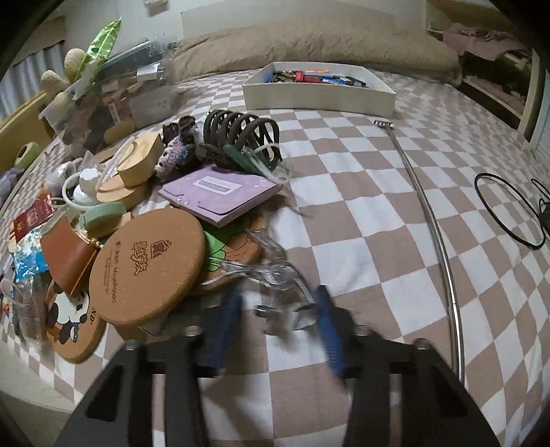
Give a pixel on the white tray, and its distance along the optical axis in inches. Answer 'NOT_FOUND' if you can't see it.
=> column 320, row 93, 11.3in
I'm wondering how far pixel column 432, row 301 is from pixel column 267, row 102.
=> 14.4in
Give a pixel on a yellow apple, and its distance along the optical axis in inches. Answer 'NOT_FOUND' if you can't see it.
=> NOT_FOUND
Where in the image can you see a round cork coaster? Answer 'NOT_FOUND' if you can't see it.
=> column 148, row 268
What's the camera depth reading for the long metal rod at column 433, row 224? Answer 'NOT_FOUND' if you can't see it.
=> 5.3in
